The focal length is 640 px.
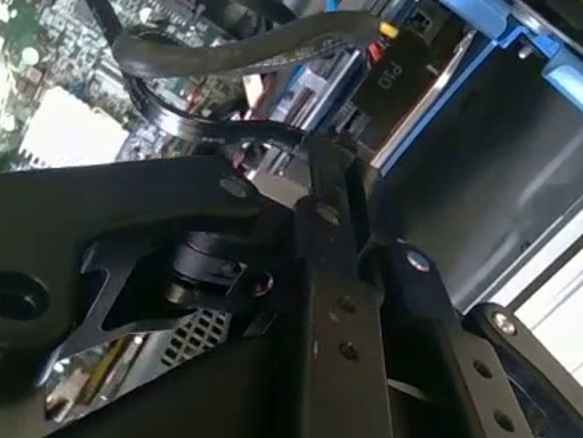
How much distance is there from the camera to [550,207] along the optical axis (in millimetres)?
178

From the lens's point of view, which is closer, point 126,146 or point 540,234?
point 540,234

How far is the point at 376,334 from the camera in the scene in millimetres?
91

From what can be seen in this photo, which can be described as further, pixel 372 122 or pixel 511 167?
pixel 511 167

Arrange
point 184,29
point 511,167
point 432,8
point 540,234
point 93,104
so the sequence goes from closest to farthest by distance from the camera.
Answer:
1. point 432,8
2. point 540,234
3. point 511,167
4. point 184,29
5. point 93,104

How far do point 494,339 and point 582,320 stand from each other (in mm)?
282

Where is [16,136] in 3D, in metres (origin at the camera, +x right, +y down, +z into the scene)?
(-0.144, -0.043, 0.335)

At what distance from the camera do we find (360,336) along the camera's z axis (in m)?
0.089

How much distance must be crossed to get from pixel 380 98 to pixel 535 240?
5.7cm

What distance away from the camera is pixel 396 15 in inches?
6.19

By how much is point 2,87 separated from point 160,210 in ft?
0.870

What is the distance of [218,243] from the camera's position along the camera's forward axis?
0.358 ft

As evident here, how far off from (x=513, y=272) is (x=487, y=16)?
0.068 m

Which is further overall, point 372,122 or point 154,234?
point 372,122

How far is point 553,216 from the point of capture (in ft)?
0.569

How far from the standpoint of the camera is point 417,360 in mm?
98

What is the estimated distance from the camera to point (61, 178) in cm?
9.8

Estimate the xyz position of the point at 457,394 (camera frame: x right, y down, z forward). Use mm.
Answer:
(23, 24, 86)

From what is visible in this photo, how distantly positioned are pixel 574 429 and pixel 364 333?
3.9 centimetres

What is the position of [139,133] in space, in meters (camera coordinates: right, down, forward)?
(-0.077, -0.043, 0.323)

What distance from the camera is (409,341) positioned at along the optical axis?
102 millimetres

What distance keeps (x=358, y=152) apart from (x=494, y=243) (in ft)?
0.177

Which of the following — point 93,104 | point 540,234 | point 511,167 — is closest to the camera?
point 540,234
